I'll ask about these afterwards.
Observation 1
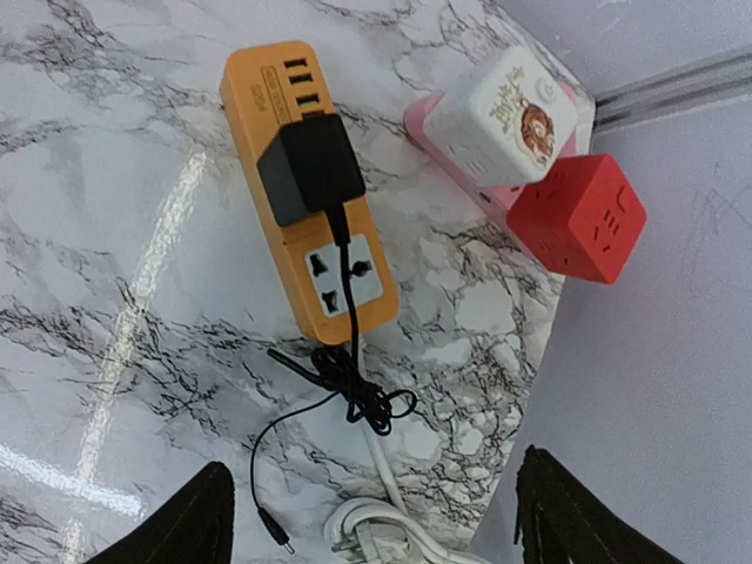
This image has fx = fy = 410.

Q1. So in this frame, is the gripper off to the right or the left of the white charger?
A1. left

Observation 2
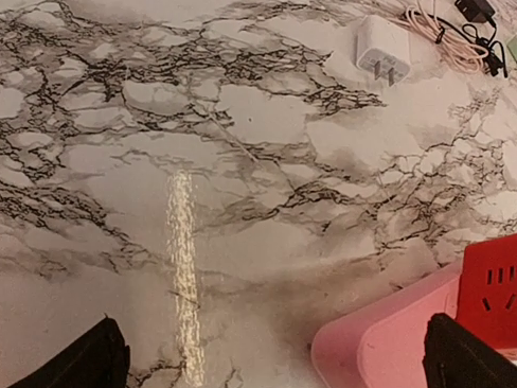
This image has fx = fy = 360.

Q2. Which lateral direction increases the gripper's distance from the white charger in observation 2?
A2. left

